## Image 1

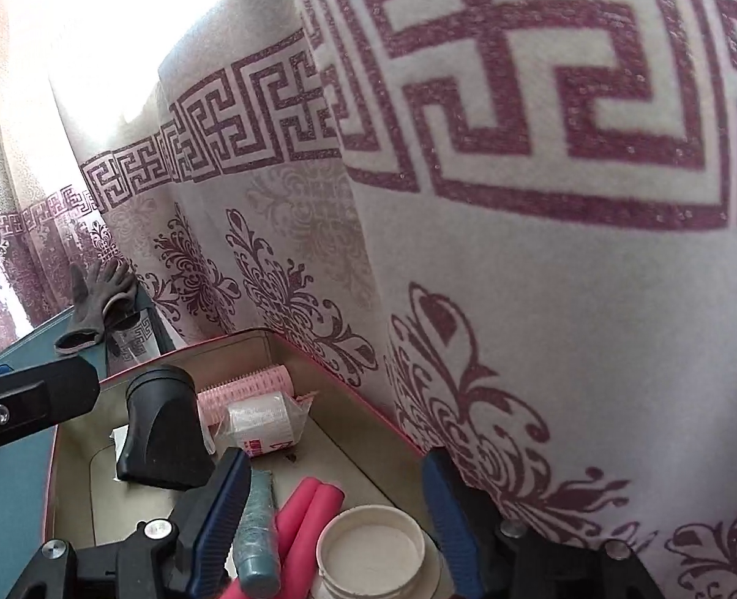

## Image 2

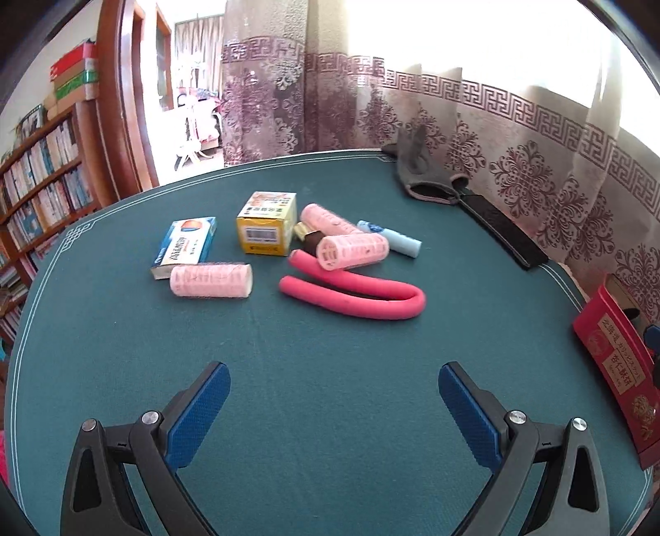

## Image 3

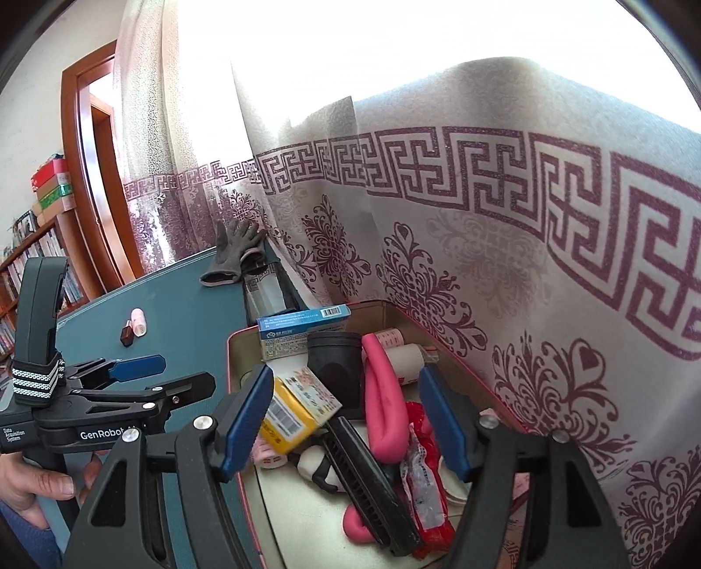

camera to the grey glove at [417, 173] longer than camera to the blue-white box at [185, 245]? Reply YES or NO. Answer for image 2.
YES.
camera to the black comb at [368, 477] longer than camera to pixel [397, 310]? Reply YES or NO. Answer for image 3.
NO.
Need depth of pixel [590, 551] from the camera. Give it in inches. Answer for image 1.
The depth is 2.5in.
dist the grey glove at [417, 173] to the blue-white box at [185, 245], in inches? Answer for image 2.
My estimate is 13.6in.
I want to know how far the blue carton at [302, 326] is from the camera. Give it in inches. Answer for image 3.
It's about 9.4in away.
